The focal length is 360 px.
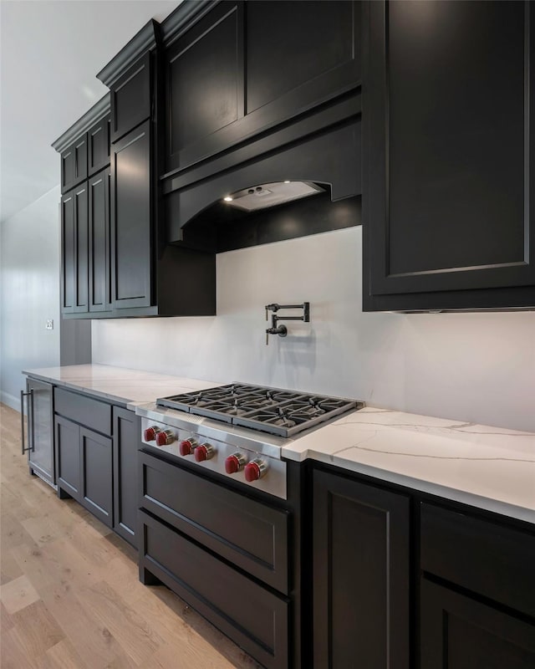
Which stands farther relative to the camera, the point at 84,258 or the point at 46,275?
the point at 46,275

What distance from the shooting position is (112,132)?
2.34 metres

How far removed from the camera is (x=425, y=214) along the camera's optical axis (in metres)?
1.09

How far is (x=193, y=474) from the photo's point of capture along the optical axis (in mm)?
1459

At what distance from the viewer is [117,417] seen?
6.37ft

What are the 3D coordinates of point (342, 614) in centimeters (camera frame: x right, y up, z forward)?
(22, -83, 107)

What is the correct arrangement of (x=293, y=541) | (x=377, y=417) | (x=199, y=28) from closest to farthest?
(x=293, y=541)
(x=377, y=417)
(x=199, y=28)

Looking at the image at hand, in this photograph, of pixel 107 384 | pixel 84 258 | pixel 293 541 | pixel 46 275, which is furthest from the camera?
pixel 46 275

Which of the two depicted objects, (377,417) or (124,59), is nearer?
(377,417)

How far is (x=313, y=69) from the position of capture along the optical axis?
1.37m

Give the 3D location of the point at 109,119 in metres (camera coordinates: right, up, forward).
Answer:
(-1.10, 1.49, 2.49)

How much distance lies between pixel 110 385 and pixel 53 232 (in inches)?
119

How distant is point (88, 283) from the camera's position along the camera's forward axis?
273 cm

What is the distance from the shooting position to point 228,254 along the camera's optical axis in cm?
229

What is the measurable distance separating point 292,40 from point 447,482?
1661mm

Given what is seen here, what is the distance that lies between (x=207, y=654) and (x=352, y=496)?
40.1 inches

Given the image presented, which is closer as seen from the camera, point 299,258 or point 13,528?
point 299,258

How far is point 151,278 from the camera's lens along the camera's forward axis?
2.09 m

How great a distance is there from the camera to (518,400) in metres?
1.27

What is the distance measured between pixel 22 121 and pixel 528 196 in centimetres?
350

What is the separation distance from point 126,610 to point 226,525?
0.80 meters

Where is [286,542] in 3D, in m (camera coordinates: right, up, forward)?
(0.06, -0.66, 1.15)

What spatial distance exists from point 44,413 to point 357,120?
2804 mm
